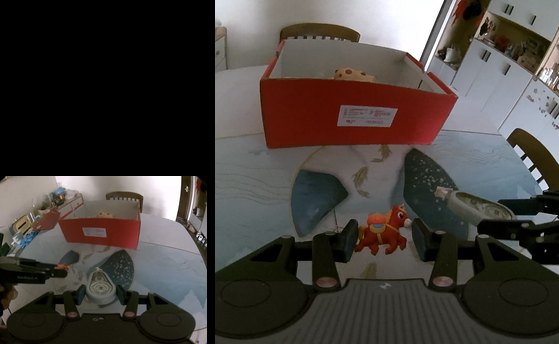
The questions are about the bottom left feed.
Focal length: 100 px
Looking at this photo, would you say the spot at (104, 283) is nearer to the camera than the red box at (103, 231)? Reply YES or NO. YES
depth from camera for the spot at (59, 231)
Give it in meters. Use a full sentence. Looking through the camera, the spot at (59, 231) is about 0.466 m away.
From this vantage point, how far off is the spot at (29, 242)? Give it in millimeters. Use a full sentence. The camera sees the spot at (29, 242) at a depth of 467 mm.
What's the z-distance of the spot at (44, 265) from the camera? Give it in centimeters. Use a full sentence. Seen from the camera, the spot at (44, 265) lies at a depth of 21.2 cm.
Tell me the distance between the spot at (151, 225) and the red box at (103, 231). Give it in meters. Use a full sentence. The straight-line distance between the spot at (151, 225) and the red box at (103, 231) is 0.266 m.
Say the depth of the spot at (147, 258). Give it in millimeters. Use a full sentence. In camera coordinates, the spot at (147, 258) has a depth of 272 mm.
